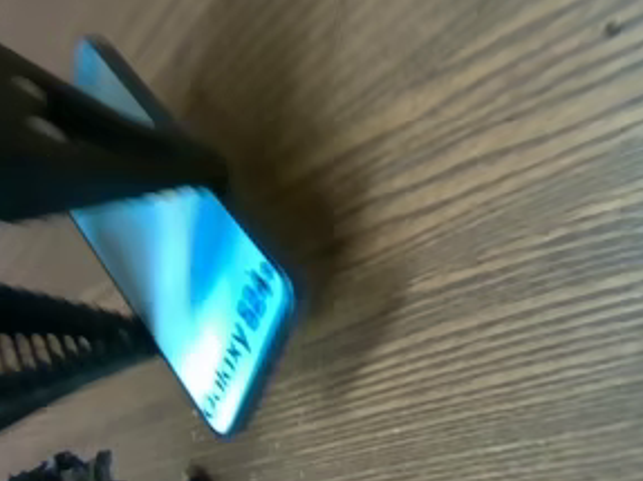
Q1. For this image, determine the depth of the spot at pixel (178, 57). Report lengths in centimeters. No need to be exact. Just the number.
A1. 37

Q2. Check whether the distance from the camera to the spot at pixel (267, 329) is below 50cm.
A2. Yes.

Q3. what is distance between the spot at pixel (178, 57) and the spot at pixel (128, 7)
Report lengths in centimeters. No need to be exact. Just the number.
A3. 5

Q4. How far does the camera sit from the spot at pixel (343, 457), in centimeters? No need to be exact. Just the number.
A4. 30

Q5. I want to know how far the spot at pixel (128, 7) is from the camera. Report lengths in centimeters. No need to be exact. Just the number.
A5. 40

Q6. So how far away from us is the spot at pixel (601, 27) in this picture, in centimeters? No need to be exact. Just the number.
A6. 21

